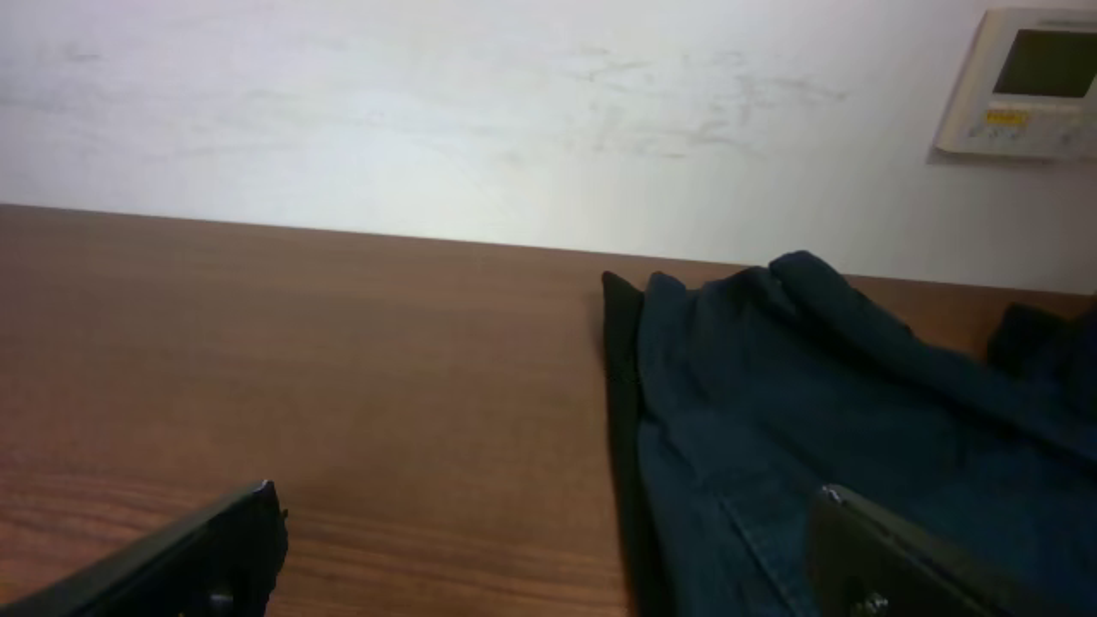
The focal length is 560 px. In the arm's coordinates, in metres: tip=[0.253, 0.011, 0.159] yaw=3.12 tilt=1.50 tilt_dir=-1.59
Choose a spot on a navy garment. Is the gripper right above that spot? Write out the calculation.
Navy garment: at (801, 396)
Where the gripper would land: below the image
Error right in the image ≈ 0.188 m
Error up in the image ≈ 0.246 m
Image right, in the arm's axes = (cos(yaw), sin(yaw)) = (cos(3.12), sin(3.12)) = (-1.000, 0.022)
Image up, in the arm's axes = (-sin(yaw), cos(yaw)) = (-0.022, -1.000)
Move = error right × image right + error up × image up = 0.188 × (-1.000, 0.022) + 0.246 × (-0.022, -1.000) = (-0.193, -0.242) m
Target = tip + move = (0.253, 0.011) + (-0.193, -0.242) = (0.060, -0.231) m
Length of the move = √((-0.193)² + (-0.242)²) = 0.310 m
Lined up (within 0.02 m)? 0.310 ≥ 0.02, so no
